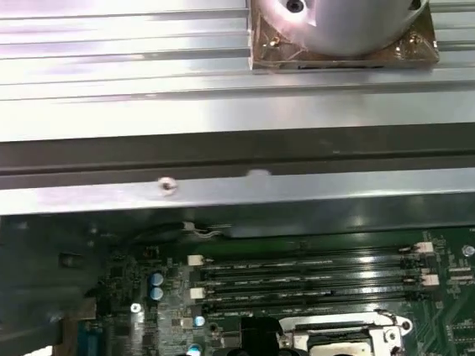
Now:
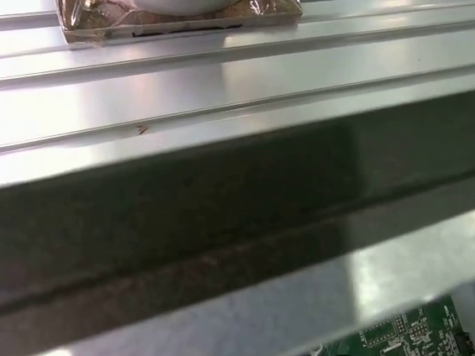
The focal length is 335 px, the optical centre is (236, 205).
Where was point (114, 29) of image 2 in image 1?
[287, 63]
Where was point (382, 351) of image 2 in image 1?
[466, 350]
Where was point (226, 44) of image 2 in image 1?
[369, 80]
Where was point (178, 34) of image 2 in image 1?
[331, 69]
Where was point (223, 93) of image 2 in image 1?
[359, 118]
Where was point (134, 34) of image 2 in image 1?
[299, 67]
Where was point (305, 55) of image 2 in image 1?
[435, 95]
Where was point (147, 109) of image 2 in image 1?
[299, 123]
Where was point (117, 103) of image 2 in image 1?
[278, 115]
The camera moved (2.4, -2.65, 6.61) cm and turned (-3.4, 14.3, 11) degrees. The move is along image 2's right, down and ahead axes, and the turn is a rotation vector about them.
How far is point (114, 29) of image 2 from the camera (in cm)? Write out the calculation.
Match in image 1: (287, 63)
Lens distortion: small
Corrected for the turn = (287, 63) rotated by (3.4, -14.3, -11) degrees = (173, 39)
Parallax in x = 173 - 114 = 59 px
Pixels from centre = 173 - 236 = -63 px
Depth = (focal length * move right - pixels from centre * move ahead) / parallax = (335 * 2.4 - (-63) * 6.61) / 59 = (804 - (-416.43)) / 59 = 1220.43 / 59 = 20.7 cm
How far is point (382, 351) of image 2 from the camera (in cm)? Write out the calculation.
Match in image 1: (466, 350)
Lens distortion: small
Corrected for the turn = (466, 350) rotated by (3.4, -14.3, -11) degrees = (374, 278)
Parallax in y = 278 - 351 = -73 px
Pixels from centre = 278 - 205 = 73 px
Depth = (focal length * move down - pixels from centre * move ahead) / parallax = (335 * (-2.65) - 73 * 6.61) / (-73) = (-887.75 - 482.53) / (-73) = -1370.28 / (-73) = 18.8 cm
